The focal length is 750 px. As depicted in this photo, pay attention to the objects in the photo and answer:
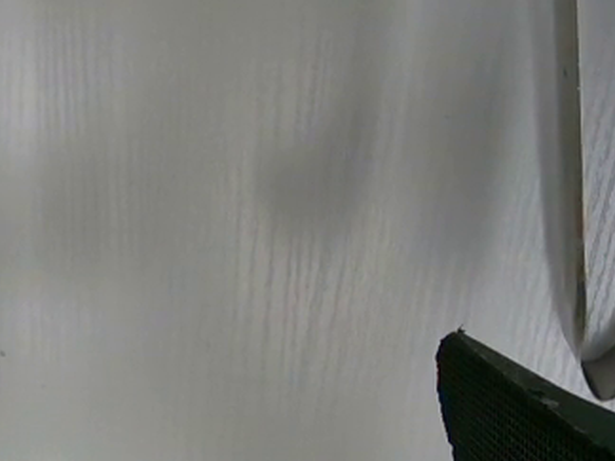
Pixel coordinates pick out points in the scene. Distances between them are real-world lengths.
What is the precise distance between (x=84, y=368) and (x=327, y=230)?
11.1 centimetres

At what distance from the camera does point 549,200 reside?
0.23 meters

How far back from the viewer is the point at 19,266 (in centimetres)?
27.6

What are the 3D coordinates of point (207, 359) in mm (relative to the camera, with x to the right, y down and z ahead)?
(-37, 47, 268)

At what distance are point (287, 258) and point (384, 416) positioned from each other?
0.210 ft

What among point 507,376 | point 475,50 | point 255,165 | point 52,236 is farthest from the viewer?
point 52,236

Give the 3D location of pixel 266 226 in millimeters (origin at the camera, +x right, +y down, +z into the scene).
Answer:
(-14, -1, 254)

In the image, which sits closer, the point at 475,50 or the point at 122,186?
the point at 475,50

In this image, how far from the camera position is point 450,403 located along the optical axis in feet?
0.47

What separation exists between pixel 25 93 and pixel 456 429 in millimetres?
197

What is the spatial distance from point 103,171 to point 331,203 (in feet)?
0.27

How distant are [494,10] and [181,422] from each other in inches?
7.01

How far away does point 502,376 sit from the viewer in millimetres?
121

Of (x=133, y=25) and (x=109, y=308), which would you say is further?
(x=109, y=308)

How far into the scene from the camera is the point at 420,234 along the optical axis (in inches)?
9.60

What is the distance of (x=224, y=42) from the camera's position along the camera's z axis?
244 millimetres

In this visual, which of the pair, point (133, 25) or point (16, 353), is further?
point (16, 353)

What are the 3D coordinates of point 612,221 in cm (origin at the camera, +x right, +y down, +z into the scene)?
(9.0, -0.3, 23.2)

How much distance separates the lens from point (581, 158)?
0.754ft

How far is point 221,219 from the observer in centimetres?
25.6

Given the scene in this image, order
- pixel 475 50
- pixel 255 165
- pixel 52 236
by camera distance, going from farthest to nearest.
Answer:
1. pixel 52 236
2. pixel 255 165
3. pixel 475 50

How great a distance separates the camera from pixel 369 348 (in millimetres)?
255

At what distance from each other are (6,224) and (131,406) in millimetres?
85
